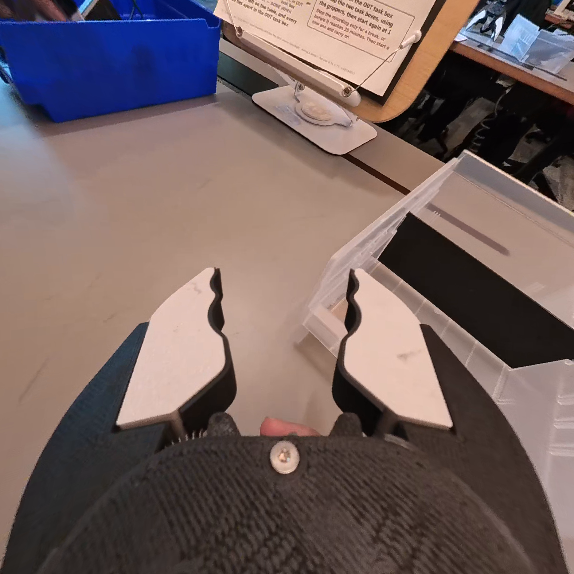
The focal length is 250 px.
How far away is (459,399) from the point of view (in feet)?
0.216

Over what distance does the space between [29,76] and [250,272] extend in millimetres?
347

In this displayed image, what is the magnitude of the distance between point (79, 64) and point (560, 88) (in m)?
1.631

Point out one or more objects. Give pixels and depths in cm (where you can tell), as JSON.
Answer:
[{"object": "grey table", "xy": [149, 212], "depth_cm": 28.7}, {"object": "clear plastic box", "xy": [452, 276]}, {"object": "printed sheet", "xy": [325, 47], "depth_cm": 32.5}, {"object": "blue bin", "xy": [107, 63], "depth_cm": 32.0}]

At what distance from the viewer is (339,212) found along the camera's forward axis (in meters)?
0.357

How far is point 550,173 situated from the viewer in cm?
228.6

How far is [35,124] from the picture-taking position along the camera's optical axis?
324 millimetres

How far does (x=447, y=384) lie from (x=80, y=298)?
0.910 feet

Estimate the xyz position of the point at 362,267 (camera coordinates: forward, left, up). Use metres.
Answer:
(0.277, -0.085, 0.023)

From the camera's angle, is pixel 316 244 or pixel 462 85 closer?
pixel 316 244

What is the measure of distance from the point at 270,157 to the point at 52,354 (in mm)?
365

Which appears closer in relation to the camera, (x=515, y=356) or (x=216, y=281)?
(x=216, y=281)

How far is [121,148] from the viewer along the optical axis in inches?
13.13

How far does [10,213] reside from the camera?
25.0 centimetres

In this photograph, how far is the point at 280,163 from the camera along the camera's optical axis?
1.277 ft

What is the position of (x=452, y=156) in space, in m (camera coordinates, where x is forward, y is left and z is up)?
(1.788, -1.199, 0.952)

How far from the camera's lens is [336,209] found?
359mm

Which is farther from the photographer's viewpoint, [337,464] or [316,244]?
[316,244]
